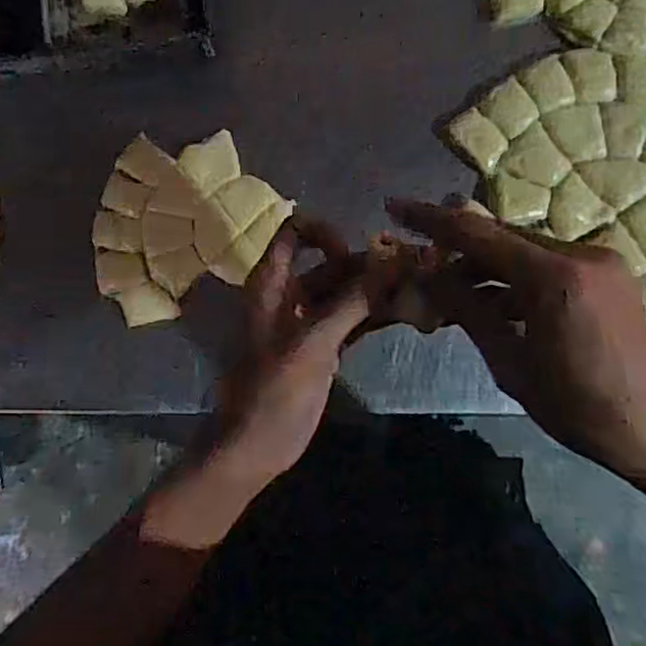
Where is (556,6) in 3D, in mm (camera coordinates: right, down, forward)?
(183, -250, 512)

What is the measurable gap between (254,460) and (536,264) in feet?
0.565

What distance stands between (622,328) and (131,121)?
1.317 feet

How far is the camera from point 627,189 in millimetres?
524

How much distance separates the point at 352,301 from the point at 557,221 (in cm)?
24.7

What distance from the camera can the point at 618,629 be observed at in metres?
0.460

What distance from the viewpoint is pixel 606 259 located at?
30.3 cm

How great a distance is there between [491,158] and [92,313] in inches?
14.16

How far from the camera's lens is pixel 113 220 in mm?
505

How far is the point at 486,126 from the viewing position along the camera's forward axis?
516 millimetres

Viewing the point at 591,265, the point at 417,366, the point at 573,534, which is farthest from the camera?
the point at 417,366

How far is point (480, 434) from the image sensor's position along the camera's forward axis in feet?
1.703

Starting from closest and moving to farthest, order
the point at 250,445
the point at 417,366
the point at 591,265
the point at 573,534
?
1. the point at 591,265
2. the point at 250,445
3. the point at 573,534
4. the point at 417,366

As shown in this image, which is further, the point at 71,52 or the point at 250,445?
the point at 71,52

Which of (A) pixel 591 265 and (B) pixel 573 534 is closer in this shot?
(A) pixel 591 265

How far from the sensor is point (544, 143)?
1.712ft

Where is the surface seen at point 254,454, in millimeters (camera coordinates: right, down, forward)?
(-38, 68, 356)

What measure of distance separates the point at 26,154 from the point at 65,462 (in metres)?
1.026

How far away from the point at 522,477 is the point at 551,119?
0.269m

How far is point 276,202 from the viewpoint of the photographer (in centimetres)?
51.3

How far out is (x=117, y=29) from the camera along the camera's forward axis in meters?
0.500

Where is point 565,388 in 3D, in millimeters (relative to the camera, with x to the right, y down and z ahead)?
(105, 27, 312)
